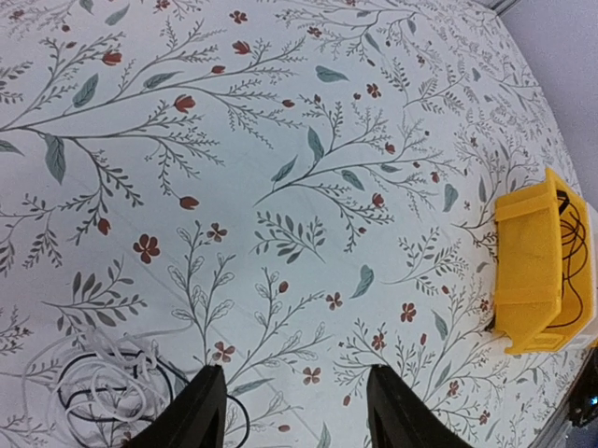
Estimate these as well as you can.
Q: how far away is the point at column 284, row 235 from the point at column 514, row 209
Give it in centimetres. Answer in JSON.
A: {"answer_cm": 24.1}
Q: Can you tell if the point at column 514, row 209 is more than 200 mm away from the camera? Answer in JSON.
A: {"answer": true}
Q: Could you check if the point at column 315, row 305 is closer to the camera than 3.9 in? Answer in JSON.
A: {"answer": false}
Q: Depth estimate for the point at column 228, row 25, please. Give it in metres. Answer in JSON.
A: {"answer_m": 0.237}
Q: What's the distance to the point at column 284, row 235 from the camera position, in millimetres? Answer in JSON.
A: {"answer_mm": 214}
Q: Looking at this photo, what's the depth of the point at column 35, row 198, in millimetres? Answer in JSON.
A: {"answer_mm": 157}
